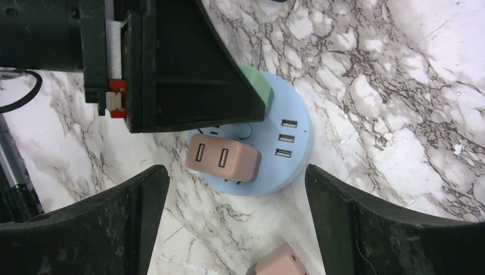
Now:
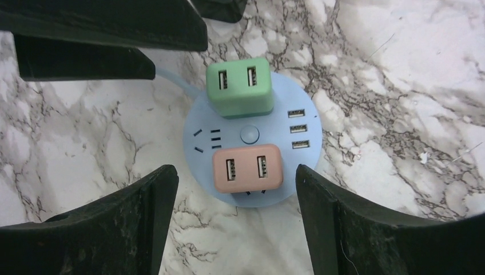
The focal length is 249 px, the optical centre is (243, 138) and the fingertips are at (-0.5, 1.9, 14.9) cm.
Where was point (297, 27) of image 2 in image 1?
[344, 9]
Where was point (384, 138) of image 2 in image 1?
[419, 127]
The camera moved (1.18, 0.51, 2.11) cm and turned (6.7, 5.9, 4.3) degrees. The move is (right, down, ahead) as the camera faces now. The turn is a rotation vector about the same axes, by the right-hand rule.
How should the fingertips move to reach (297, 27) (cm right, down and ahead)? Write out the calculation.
Match in image 1: (344, 9)
Lens distortion: small, but the parallax is too slight for a reliable depth
Estimated depth ≈ 23.2 cm
Right of the camera = (x - centre x) * depth / focal length = (297 - 243) * 23.2 / 249 = 5.0 cm
Down from the camera = (y - centre y) * depth / focal length = (27 - 138) * 23.2 / 249 = -10.3 cm
Offset = (right, down, depth) - fingertips = (5.0, -10.3, 23.2) - (-0.5, 1.9, 14.9) = (5.5, -12.2, 8.3) cm
Between the fingers? no
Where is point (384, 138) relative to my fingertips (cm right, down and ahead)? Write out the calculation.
Match in image 1: (419, 127)
Lens distortion: small
Without the rotation = (419, 127) rotated by (-6.7, -5.9, -4.3) degrees = (383, 145)
Parallax in y = 145 - 138 = 7 px, too small to triangulate
Estimated depth ≈ 20.4 cm
Right of the camera = (x - centre x) * depth / focal length = (384 - 243) * 20.4 / 249 = 11.6 cm
Down from the camera = (y - centre y) * depth / focal length = (138 - 138) * 20.4 / 249 = 0.0 cm
Offset = (right, down, depth) - fingertips = (11.6, 0.0, 20.4) - (-0.5, 1.9, 14.9) = (12.1, -1.9, 5.5) cm
Between the fingers? no
